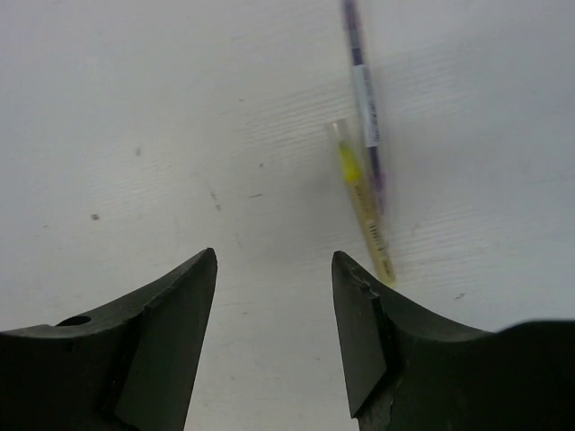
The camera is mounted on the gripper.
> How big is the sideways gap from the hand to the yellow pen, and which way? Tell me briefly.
Measured left/right from the fingertips, the yellow pen sits 2.4 inches right.
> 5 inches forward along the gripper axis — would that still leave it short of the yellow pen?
no
